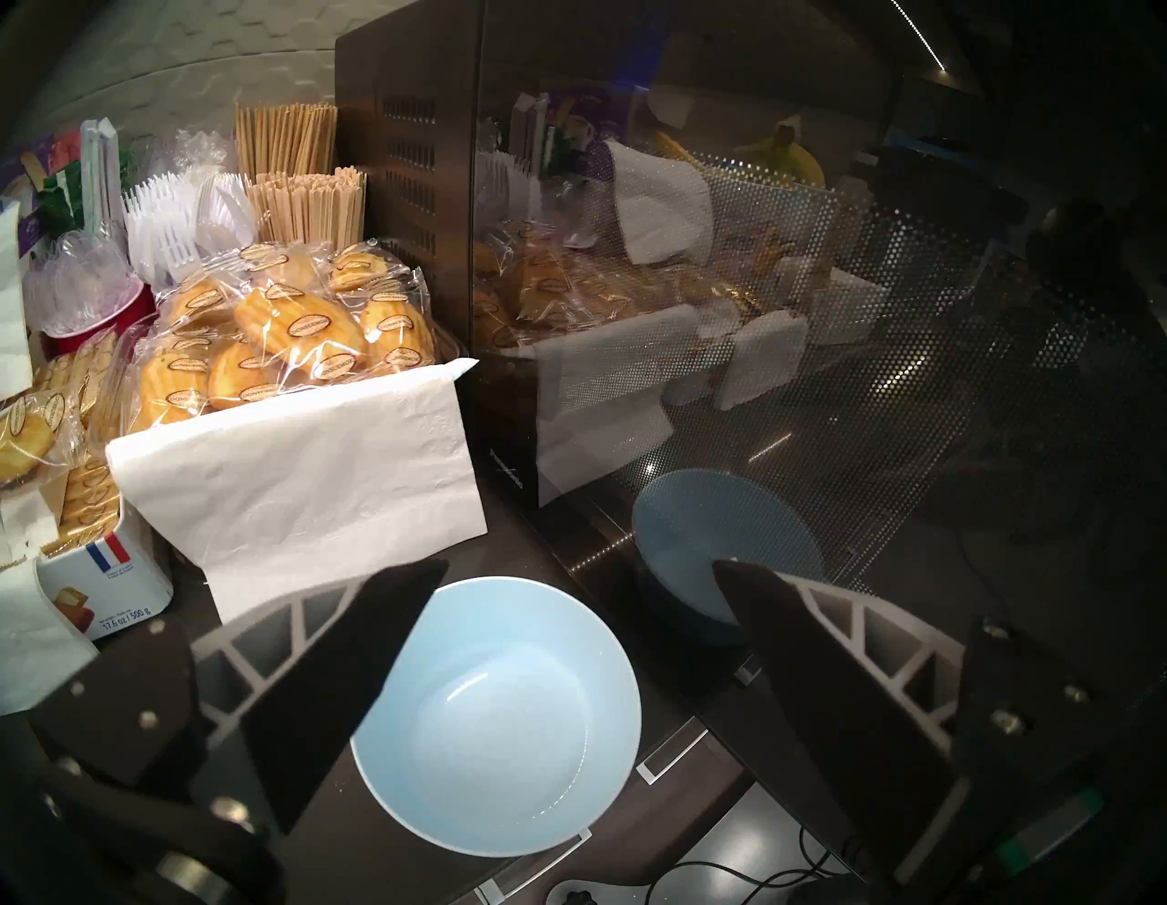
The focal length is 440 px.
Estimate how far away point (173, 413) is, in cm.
19.7
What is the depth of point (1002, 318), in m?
0.091
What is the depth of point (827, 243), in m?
0.119
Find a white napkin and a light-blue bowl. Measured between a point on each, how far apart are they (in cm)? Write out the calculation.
White napkin: pixel (304, 467), depth: about 20.9 cm
Light-blue bowl: pixel (504, 727), depth: about 20.4 cm
Offset across the image: about 16.1 cm
Depth offset = 20.9 - 20.4 = 0.5 cm
Straight-line distance = sqrt(offset across the image^2 + depth offset^2) = sqrt(16.1^2 + 0.5^2) = 16.1 cm
